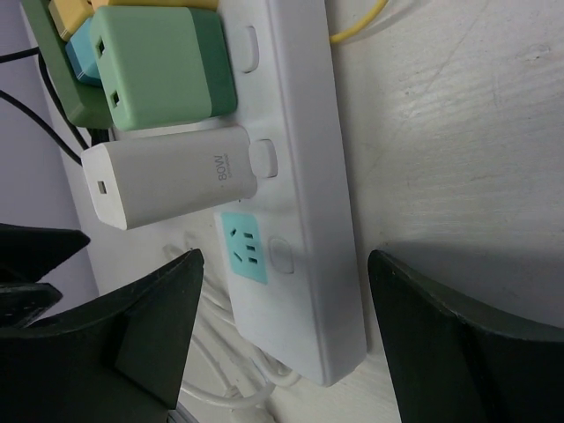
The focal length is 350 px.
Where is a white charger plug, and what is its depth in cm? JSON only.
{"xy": [168, 185], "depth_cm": 12.9}
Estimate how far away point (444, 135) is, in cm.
11.7
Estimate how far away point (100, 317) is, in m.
0.08
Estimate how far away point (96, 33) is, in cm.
12.3
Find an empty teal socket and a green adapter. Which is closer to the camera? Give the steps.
Empty teal socket: pixel (245, 251), depth ~ 17.1 cm
Green adapter: pixel (159, 66), depth ~ 12.8 cm
Compare the depths: 12.8 < 17.1
Closer: green adapter
